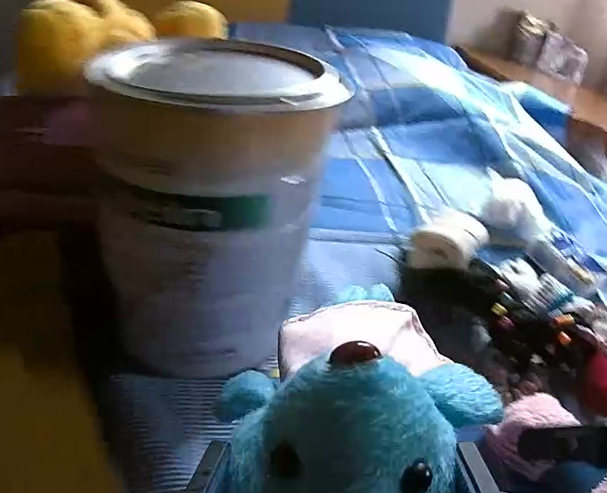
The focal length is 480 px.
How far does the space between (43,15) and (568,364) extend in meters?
0.400

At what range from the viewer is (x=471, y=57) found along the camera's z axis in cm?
115.8

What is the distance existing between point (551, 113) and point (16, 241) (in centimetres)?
98.5

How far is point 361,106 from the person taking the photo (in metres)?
0.621

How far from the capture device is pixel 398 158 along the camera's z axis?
543 mm

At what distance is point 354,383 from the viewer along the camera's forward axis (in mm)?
107

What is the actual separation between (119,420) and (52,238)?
11.9cm

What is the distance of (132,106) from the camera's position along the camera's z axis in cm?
17.5

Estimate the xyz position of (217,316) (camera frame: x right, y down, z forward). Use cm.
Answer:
(-4.4, 3.5, 23.8)

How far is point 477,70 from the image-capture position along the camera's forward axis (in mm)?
1133

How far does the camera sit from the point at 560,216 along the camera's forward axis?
1.686 ft

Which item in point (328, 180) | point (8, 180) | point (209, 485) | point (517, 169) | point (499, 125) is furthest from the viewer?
point (499, 125)

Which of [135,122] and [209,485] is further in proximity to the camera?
[135,122]

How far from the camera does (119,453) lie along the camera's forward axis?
0.212 meters

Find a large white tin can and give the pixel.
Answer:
(207, 204)

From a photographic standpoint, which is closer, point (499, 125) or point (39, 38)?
point (39, 38)

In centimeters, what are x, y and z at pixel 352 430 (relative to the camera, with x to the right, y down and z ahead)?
(1.1, 4.2, 10.1)

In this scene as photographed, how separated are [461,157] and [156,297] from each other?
0.456m

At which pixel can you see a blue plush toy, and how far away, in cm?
(345, 482), 9.5 cm
